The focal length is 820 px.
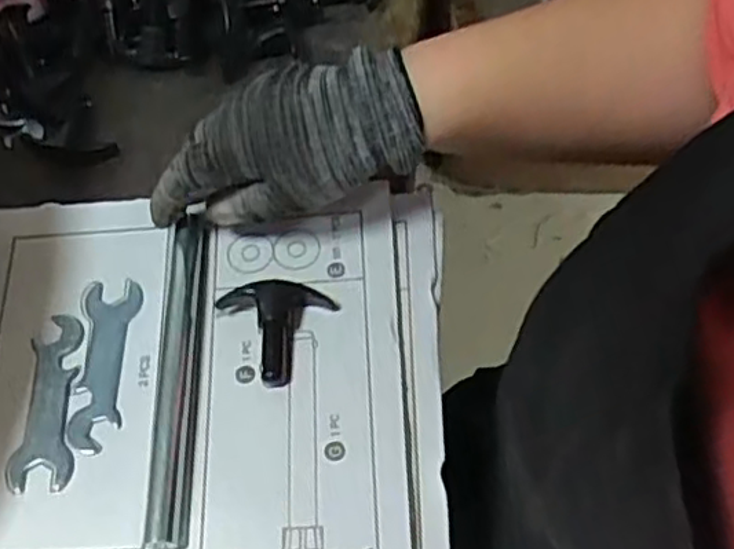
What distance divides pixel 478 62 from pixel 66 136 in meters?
0.263

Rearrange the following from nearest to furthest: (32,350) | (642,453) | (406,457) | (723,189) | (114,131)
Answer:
(642,453), (723,189), (406,457), (32,350), (114,131)

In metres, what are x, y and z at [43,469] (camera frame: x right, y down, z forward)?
(-0.154, 0.093, 0.373)

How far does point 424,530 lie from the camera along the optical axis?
1.154 ft

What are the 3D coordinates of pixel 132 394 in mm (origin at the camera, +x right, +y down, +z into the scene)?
(-115, 59, 392)

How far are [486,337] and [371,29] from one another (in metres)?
0.877

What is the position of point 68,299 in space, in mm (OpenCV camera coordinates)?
(-158, 13, 423)

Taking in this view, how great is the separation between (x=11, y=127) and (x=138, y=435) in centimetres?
24.9

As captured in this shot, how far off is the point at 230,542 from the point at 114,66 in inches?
12.90

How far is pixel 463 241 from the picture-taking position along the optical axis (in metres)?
1.310

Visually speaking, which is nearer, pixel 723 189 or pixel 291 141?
pixel 723 189

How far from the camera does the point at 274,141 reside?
1.231 ft

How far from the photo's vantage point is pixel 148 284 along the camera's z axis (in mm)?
421

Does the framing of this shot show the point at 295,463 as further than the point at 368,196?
No

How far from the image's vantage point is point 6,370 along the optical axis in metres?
0.402

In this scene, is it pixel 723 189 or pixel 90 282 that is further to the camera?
pixel 90 282

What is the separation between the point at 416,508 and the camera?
1.171ft

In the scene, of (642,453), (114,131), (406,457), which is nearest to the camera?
(642,453)

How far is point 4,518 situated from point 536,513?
24.6 centimetres

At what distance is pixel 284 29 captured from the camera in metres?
0.543

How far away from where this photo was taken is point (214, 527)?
0.353 meters

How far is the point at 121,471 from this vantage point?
36.9 centimetres

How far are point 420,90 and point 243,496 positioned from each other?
0.662 ft
